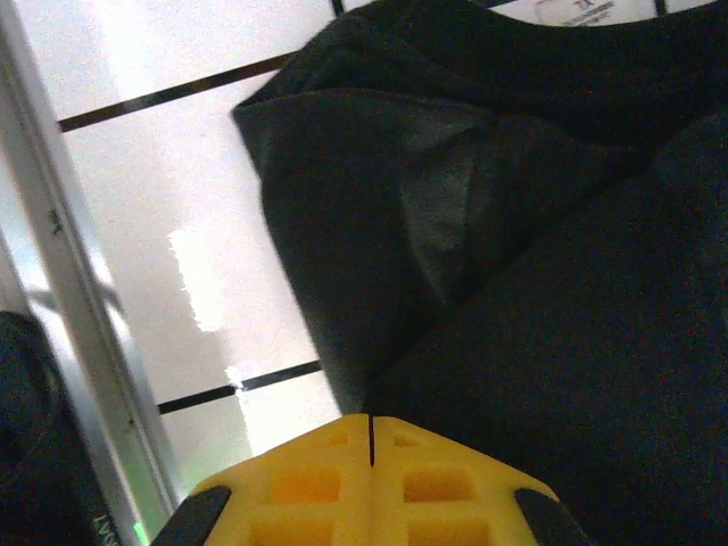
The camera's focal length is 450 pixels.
| the spot at x=586, y=156 distance from viewpoint | 132 mm |
| the spot at x=171, y=284 range from camera | 152 mm |
| the spot at x=101, y=162 depth (from camera) | 146 mm |
| lens-to-spot at x=275, y=338 distance | 154 mm |
